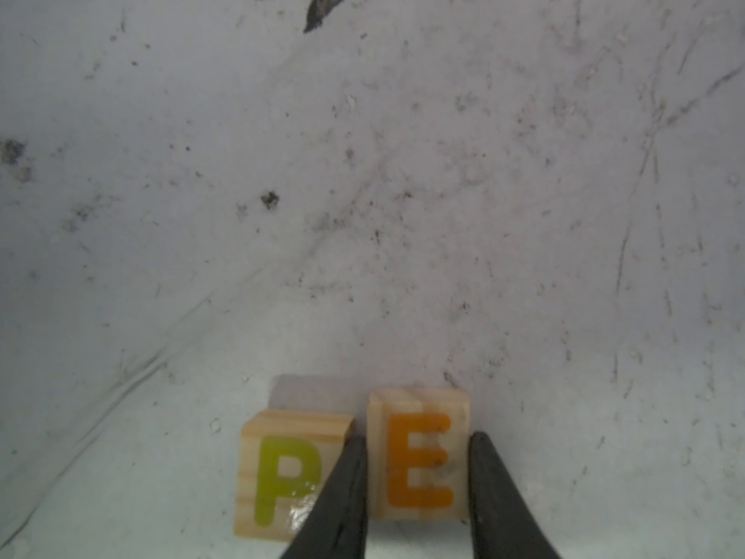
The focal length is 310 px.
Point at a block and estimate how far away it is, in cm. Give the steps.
Location: (419, 420)
Opposite edges: (368, 453), (467, 453)
Size in pixels = 467 - 368 = 99 px
True size ≈ 2.8 cm
Distance = focal length * true size / size in pixels = 310 * 2.8 / 99 = 8.8 cm
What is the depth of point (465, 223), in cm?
10.6
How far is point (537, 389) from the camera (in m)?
0.10
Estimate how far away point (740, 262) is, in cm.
10.2
